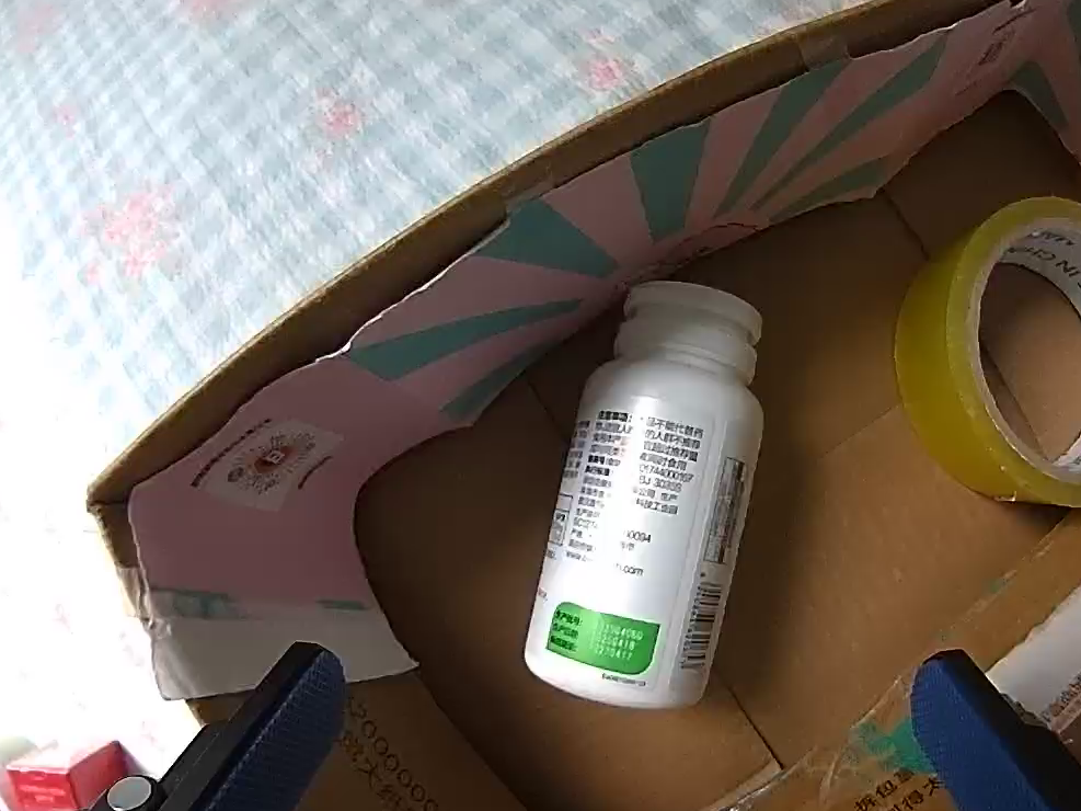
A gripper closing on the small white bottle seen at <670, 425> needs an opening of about 0.045 meters.
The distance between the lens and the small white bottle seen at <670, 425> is 0.159 meters.
